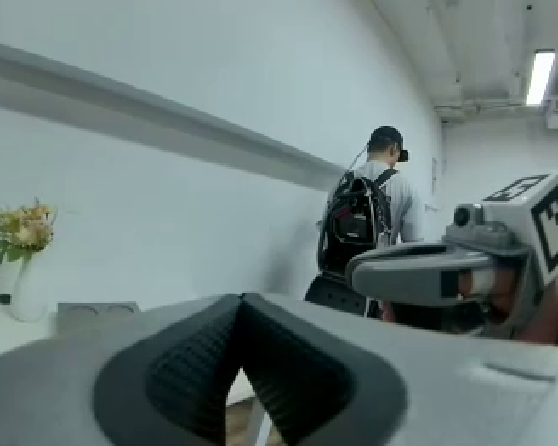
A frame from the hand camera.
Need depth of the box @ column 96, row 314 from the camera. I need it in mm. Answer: 613 mm
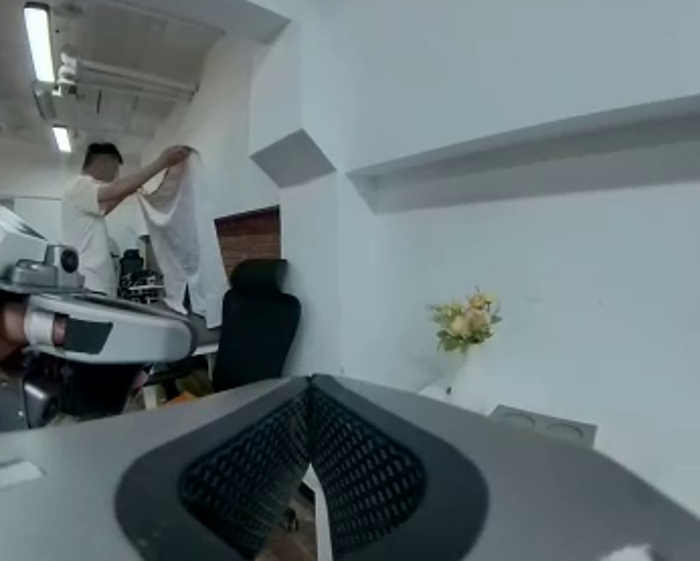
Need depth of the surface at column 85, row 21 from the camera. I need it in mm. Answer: 1399 mm
